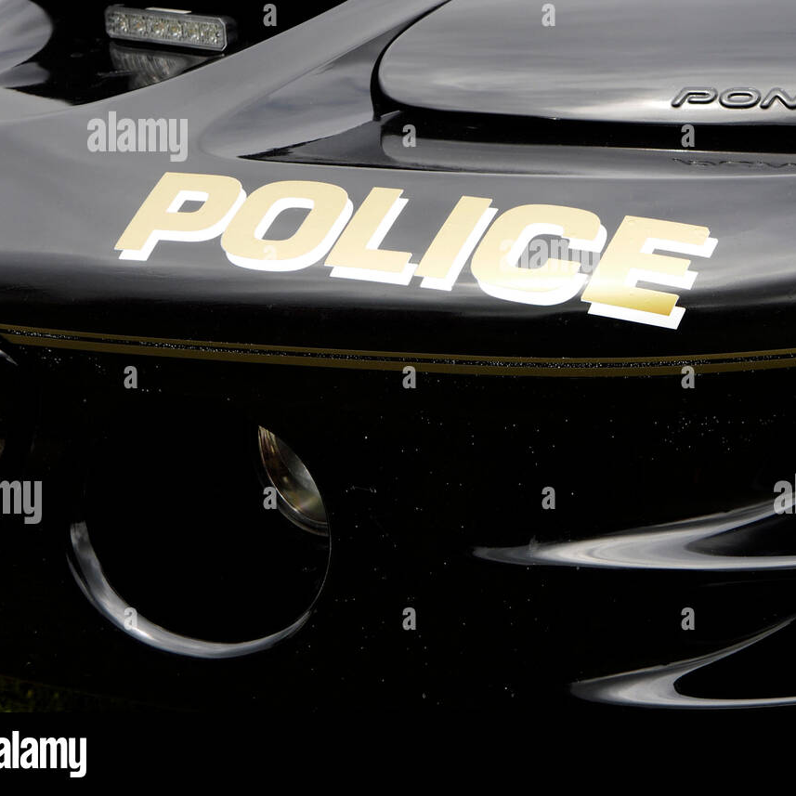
What's the z-distance of the clear light lens near (170, 27) from the camera in mm? Leave out the unit.
1380
Determine the distance from the clear light lens near (170, 27) to the point at (200, 297). (in mm) Leave out the unit.
288
Checking: how far is the point at (360, 587) from my camera right now in mm? Leave out the unit.
1184
